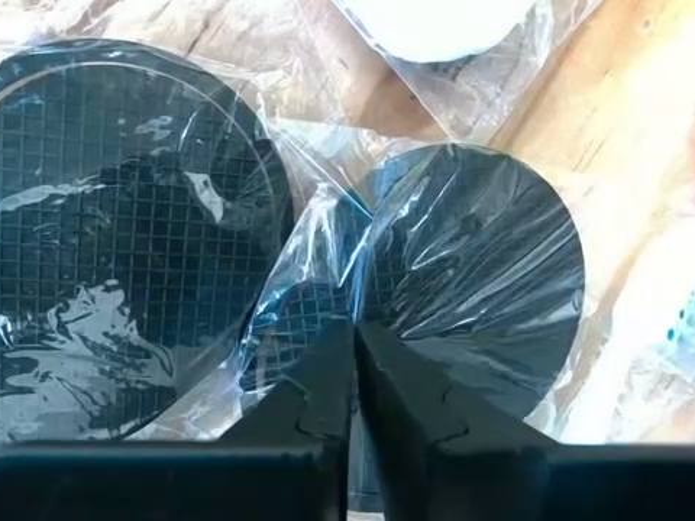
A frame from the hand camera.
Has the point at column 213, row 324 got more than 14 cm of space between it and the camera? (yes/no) No.
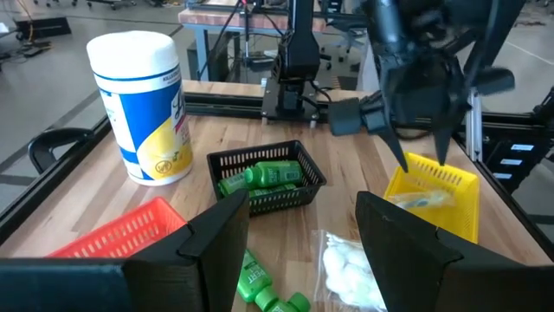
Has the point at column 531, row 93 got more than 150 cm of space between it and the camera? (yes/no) Yes.
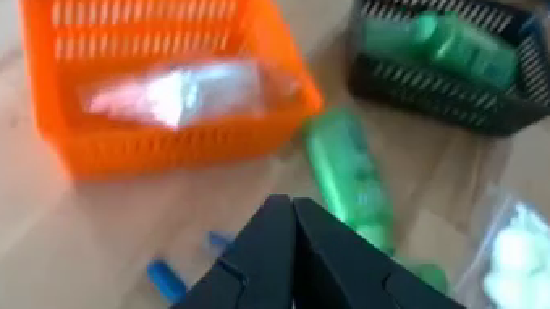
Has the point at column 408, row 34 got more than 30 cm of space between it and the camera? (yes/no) Yes.
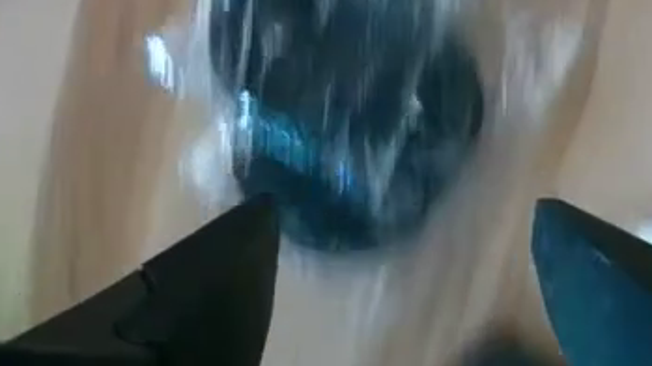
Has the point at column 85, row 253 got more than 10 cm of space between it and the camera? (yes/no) Yes.
